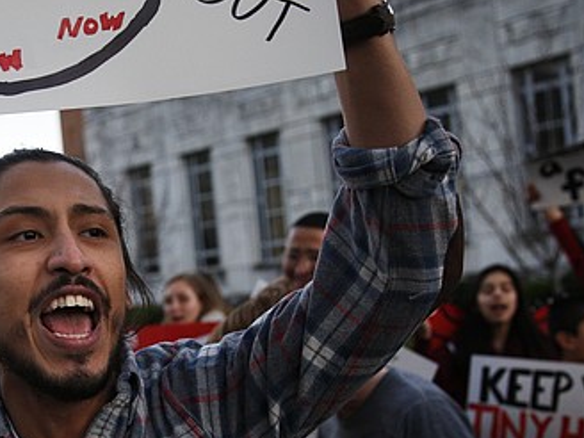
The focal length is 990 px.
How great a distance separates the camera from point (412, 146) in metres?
1.41

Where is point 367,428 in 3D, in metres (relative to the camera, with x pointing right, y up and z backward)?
(0.21, -0.57, -2.72)

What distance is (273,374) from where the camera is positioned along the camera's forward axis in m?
1.51

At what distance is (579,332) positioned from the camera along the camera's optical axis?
4.50 m

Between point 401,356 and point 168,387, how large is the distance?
8.33 ft

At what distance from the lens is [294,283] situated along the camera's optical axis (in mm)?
3477

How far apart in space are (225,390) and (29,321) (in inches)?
12.9

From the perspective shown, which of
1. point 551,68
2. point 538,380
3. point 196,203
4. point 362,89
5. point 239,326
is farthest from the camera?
point 196,203

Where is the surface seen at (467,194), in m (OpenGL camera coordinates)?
(2.63, 0.35, -15.51)

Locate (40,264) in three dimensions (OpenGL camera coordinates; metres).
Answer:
(-0.40, -0.07, -1.54)

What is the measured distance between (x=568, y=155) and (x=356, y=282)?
4357 millimetres

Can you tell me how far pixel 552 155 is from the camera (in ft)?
18.4

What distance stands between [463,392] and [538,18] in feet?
38.9

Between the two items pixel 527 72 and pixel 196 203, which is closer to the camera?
pixel 527 72

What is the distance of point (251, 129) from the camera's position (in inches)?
791

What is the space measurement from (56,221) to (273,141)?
733 inches

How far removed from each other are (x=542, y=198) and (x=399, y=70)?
4.33 meters

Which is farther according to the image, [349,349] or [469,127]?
[469,127]

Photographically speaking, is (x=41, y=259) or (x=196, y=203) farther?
(x=196, y=203)

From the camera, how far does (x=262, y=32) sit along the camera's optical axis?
1.46 metres

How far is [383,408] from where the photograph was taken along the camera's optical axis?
2705 millimetres

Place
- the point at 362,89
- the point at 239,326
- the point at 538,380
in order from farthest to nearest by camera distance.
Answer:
the point at 538,380 → the point at 239,326 → the point at 362,89

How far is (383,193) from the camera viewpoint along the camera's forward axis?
1.43 meters
